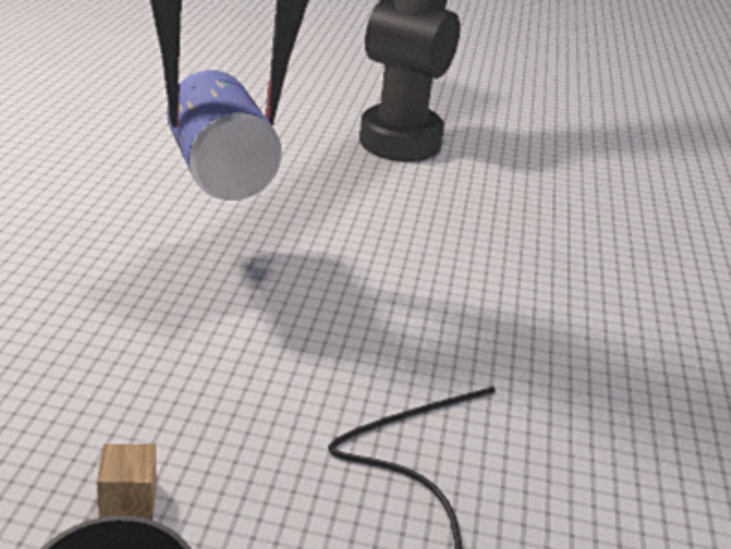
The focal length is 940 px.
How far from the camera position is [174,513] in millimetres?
594

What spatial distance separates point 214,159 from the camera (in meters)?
0.714

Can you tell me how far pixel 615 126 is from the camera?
1.187 meters

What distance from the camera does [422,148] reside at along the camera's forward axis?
1042mm

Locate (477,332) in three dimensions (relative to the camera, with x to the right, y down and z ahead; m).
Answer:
(0.092, 0.047, 0.790)

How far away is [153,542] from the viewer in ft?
1.584

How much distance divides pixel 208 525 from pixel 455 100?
76.4 cm

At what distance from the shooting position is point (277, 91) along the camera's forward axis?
0.758m

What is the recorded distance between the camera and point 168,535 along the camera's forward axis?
47.6cm

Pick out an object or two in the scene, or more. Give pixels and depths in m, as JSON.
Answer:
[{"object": "can", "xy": [225, 137], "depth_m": 0.708}, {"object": "block", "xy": [127, 479], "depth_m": 0.569}]

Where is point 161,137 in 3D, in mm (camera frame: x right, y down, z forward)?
(-232, -156, 1050)

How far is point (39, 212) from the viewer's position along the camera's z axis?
0.886 m
